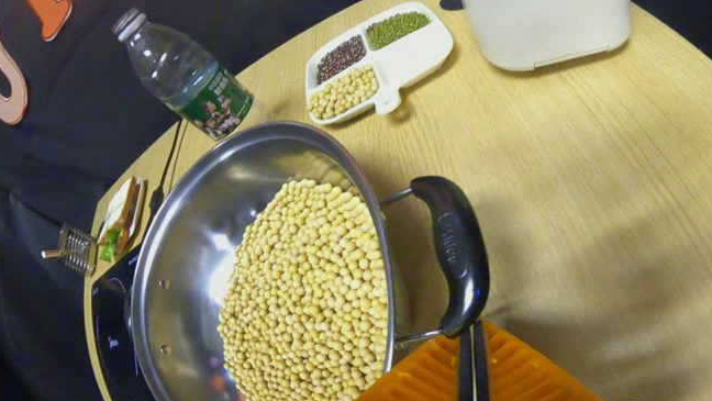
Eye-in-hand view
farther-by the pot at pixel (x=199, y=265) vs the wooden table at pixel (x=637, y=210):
6.1 inches
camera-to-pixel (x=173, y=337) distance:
10.2 inches
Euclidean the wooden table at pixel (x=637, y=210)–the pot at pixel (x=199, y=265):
12.8 inches
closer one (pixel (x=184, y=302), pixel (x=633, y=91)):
pixel (x=633, y=91)
